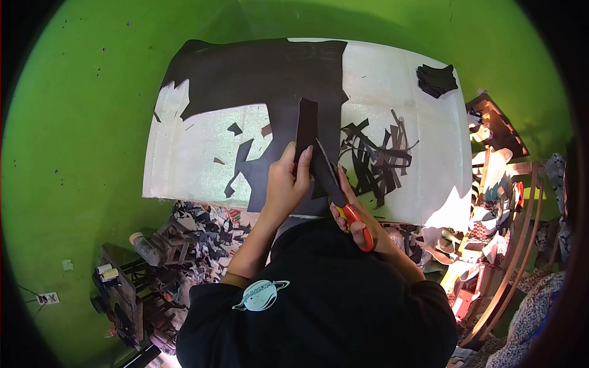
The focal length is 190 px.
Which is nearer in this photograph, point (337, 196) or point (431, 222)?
point (337, 196)

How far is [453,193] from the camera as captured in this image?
42.8cm

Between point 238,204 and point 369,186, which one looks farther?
point 238,204

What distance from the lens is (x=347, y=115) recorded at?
48.7 centimetres

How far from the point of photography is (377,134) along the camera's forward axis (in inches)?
18.73

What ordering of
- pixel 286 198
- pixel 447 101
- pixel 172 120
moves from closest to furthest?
pixel 286 198 → pixel 447 101 → pixel 172 120

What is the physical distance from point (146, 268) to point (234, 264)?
1.294 m

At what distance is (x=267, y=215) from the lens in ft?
0.938

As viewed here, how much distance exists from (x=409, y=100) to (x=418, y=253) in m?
1.114

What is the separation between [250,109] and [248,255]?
413 millimetres

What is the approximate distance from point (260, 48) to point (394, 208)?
0.672m

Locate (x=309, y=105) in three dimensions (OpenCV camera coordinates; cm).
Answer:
(2.8, -10.8, 24.0)

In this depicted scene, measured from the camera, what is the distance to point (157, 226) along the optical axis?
1.226 meters

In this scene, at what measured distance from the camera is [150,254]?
846mm

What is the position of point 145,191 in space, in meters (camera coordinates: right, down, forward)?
(-0.556, 0.025, 0.576)

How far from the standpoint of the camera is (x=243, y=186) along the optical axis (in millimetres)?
525

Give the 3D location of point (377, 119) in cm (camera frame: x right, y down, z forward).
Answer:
(25.2, -18.8, 47.7)

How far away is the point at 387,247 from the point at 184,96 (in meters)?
0.760

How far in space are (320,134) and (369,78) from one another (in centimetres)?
25.1

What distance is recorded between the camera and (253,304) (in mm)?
190

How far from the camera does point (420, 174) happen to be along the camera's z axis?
0.455 meters

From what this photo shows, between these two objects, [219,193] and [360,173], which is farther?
[219,193]

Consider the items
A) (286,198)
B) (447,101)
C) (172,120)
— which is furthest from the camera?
(172,120)
